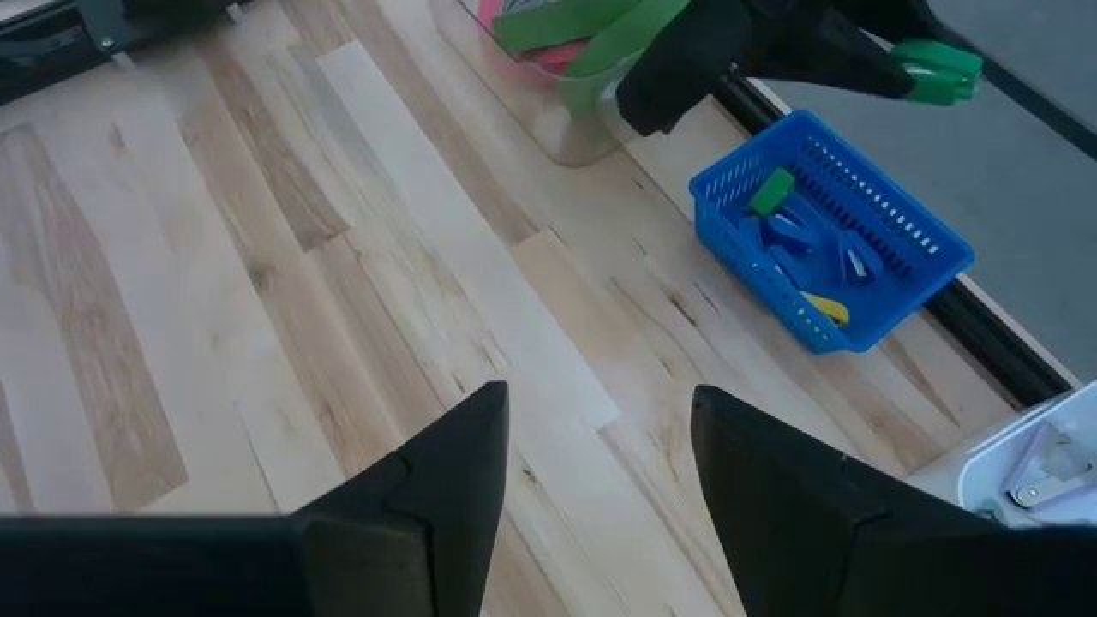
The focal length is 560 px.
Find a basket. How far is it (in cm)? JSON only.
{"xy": [832, 251], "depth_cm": 40.8}
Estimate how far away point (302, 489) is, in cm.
35.8
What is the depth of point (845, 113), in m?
1.561
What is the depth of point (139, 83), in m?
0.500
